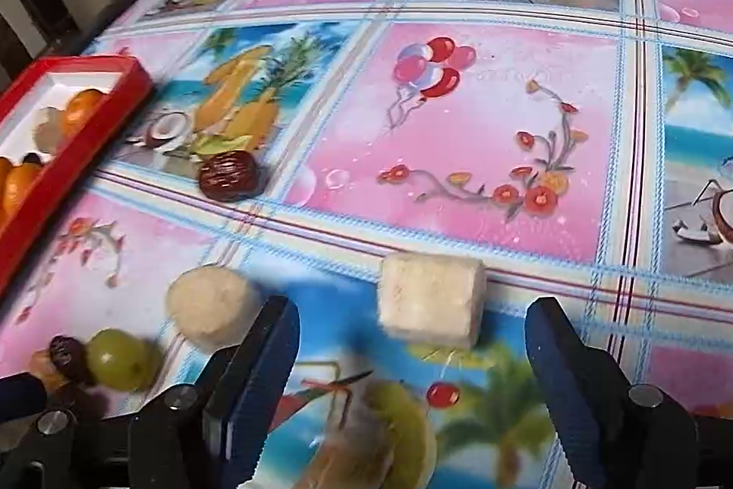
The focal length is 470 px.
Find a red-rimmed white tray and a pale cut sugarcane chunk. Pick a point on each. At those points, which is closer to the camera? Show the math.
Red-rimmed white tray: at (45, 78), depth ≈ 32.7 cm
Pale cut sugarcane chunk: at (429, 298), depth ≈ 12.2 cm
Compare the depths: 12.2 < 32.7
Closer to the camera: pale cut sugarcane chunk
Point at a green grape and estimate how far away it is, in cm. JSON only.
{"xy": [121, 363], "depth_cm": 13.3}
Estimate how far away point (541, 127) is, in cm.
18.3
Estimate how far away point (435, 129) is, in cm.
19.4
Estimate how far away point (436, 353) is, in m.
0.14
